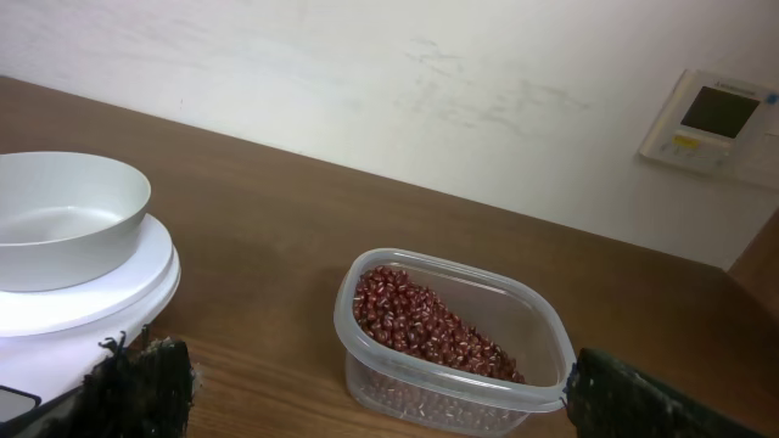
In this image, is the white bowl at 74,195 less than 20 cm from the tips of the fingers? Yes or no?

No.

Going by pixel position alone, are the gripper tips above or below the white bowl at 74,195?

Below.

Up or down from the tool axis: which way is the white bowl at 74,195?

Down.

